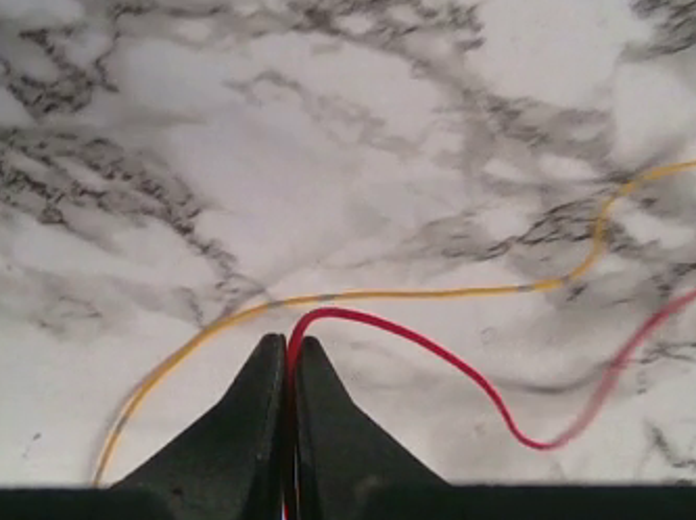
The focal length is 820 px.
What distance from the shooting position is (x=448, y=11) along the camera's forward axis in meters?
0.21

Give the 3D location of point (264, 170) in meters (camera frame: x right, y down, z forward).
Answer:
(-0.021, -0.022, 0.200)

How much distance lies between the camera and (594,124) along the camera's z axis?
24.0cm

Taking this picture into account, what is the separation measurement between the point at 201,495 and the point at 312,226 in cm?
13.3

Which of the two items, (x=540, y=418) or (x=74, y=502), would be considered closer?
(x=74, y=502)

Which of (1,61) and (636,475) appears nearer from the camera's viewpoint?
(1,61)

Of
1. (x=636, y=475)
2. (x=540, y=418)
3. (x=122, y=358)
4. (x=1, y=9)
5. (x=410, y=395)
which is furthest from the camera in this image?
(x=636, y=475)

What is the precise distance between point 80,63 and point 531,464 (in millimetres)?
171

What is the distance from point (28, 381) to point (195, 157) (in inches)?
2.54

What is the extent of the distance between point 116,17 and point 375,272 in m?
0.09

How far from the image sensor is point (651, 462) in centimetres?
27.1

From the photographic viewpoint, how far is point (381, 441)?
96 mm

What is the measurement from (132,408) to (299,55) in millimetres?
94

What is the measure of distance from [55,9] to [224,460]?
125mm

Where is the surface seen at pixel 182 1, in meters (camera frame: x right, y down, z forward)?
(-0.038, -0.059, 0.185)

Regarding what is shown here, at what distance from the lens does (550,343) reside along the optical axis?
24.5 cm

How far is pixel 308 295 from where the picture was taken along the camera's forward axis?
210mm

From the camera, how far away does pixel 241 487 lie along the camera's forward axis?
80 millimetres

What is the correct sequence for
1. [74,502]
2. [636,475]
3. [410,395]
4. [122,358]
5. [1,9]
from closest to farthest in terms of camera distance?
[74,502] < [1,9] < [122,358] < [410,395] < [636,475]

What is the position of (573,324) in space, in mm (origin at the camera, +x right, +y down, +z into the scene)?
(67, 19, 248)

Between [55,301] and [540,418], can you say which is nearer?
[55,301]

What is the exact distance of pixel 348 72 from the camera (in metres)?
0.20

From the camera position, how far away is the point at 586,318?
0.25 meters
